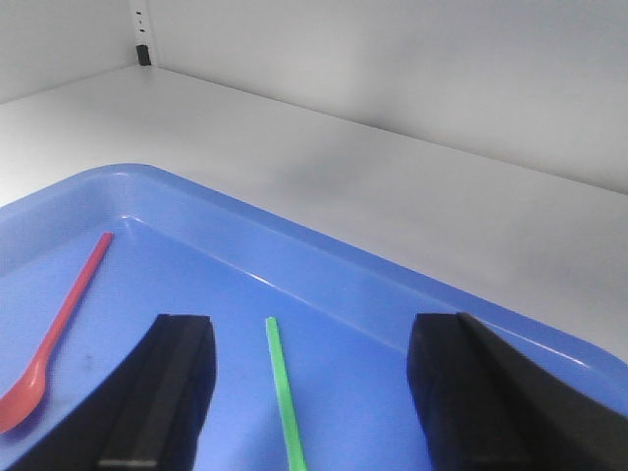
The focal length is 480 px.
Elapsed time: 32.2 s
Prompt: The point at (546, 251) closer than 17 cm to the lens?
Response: no

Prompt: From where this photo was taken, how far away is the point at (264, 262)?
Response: 25.8 cm.

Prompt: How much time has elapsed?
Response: The elapsed time is 32.2 s.

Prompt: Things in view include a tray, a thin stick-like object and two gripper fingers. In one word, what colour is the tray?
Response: Blue

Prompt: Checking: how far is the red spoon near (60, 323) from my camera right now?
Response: 23.4 cm from the camera.

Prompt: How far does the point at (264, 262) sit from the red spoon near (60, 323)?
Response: I get 10.2 cm.

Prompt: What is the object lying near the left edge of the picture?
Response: It is a red spoon.

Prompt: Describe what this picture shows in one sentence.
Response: Two black gripper fingers are over a blue tray that holds a red spoon and a thin green stick-like object, with a pale surface behind it.

